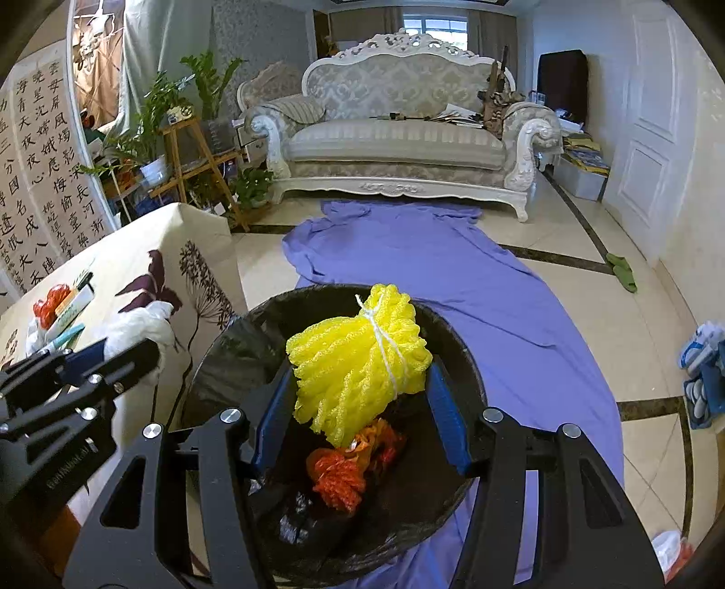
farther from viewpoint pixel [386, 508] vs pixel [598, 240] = pixel [598, 240]
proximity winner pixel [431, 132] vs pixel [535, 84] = pixel [431, 132]
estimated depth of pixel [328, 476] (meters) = 0.25
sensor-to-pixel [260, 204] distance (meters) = 1.57
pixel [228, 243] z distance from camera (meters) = 0.54
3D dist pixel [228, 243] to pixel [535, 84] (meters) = 4.44
